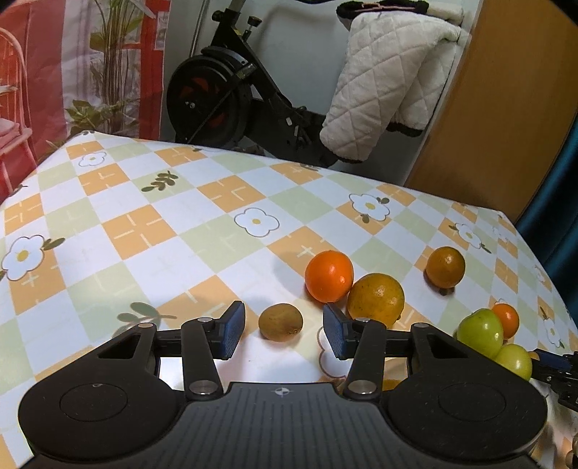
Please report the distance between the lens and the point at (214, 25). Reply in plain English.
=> About 99.8 centimeters.
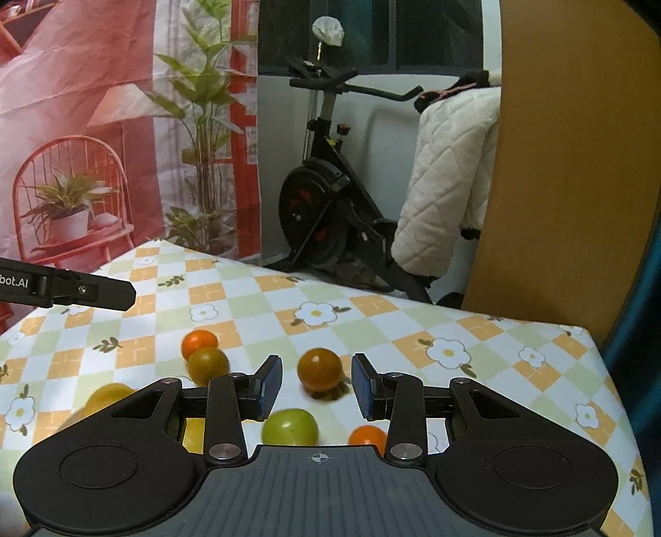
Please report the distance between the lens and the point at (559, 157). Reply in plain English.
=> About 34.1 centimeters.
